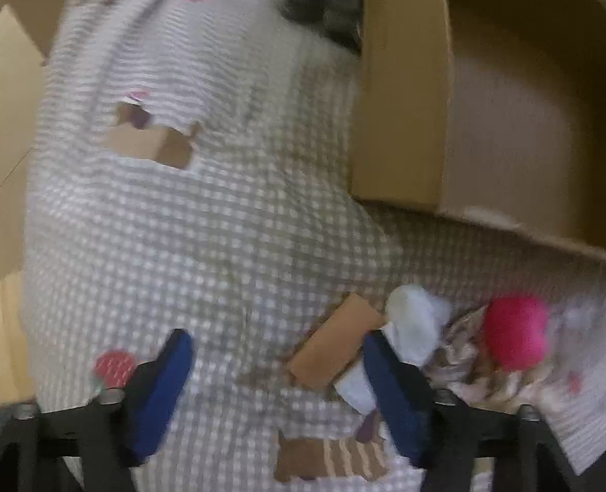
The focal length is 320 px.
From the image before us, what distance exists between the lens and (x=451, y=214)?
9.4 centimetres

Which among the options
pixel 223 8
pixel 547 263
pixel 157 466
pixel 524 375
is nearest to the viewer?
pixel 157 466

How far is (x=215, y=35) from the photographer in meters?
0.193

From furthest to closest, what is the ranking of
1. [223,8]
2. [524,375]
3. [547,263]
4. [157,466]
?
[223,8] > [547,263] > [524,375] > [157,466]

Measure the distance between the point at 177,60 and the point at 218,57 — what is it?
1.15 inches

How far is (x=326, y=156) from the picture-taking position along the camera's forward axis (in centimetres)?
18.3

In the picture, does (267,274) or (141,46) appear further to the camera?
(141,46)

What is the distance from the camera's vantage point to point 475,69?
18.5 cm

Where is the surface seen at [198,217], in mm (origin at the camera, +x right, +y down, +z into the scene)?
(-55, -15, 159)

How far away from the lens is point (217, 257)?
0.512 ft

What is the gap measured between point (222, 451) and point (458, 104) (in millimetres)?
258

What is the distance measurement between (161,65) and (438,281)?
0.228 metres

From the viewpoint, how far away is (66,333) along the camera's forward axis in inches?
5.27

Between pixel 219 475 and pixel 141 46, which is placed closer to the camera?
pixel 219 475

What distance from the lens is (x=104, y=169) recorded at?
0.160 meters

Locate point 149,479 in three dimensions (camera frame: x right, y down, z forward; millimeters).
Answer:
(-77, 121, 116)

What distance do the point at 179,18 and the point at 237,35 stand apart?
0.054 meters

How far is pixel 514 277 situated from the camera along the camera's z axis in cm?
17.4

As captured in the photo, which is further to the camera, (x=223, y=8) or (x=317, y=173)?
(x=223, y=8)

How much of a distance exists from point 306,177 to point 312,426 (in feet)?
0.446

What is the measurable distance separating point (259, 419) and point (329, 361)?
4.8 cm

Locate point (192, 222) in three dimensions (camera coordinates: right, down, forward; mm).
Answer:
(-58, -13, 158)

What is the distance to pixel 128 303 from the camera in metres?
0.146
